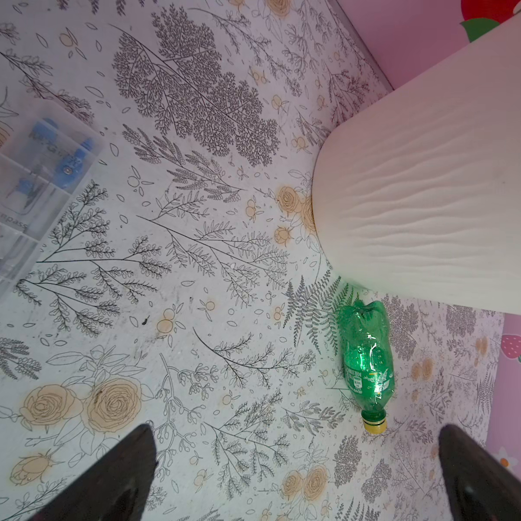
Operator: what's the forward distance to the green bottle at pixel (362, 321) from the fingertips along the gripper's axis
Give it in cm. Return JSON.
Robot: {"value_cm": 22.6}
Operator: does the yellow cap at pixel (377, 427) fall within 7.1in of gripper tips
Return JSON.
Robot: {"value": false}
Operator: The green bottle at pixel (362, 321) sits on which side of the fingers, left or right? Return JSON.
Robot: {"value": "right"}
